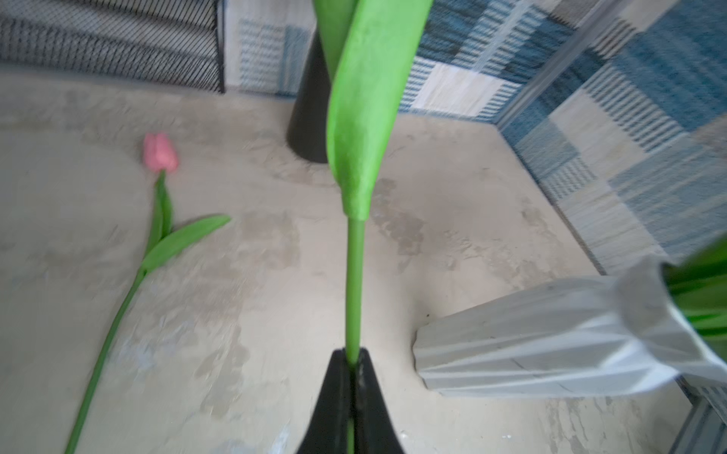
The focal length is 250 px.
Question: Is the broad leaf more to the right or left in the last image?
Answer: left

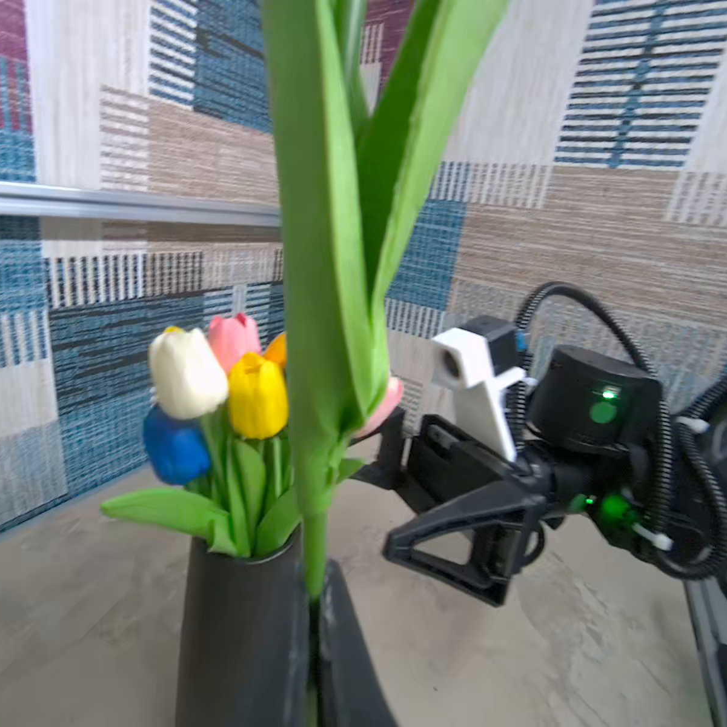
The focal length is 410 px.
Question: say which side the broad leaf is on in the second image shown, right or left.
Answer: left

